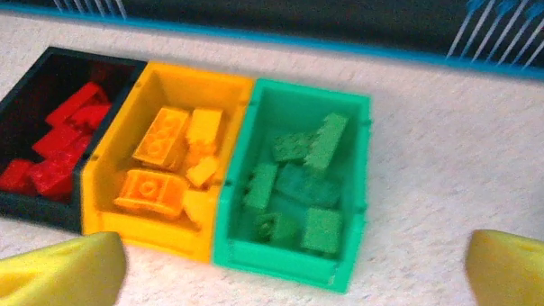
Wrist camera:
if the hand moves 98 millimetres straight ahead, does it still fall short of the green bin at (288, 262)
Yes.
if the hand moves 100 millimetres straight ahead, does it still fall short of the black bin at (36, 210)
Yes.
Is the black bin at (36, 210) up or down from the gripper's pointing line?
Down.
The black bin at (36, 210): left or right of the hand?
left
